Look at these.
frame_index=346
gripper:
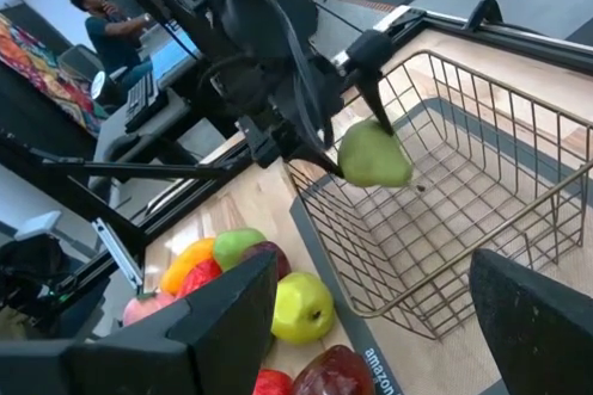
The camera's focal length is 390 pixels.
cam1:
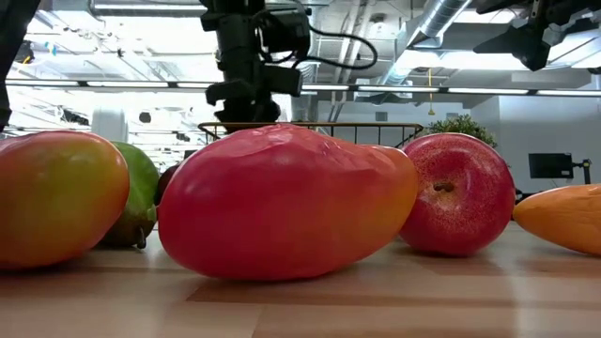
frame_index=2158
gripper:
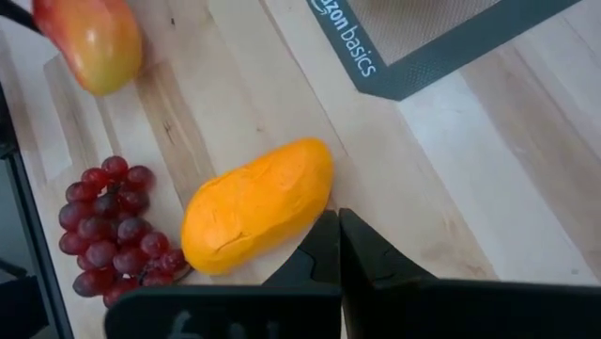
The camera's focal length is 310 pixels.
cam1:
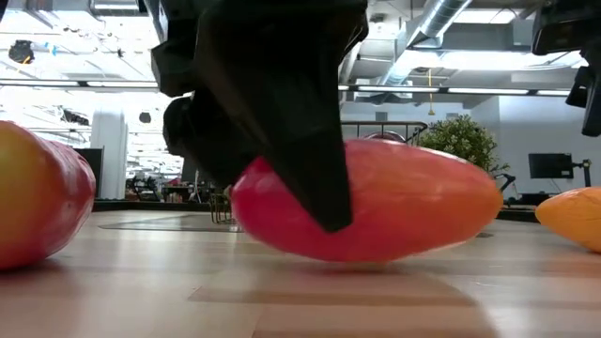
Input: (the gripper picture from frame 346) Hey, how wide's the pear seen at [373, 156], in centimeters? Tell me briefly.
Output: The pear seen at [373, 156]: about 7.3 cm.
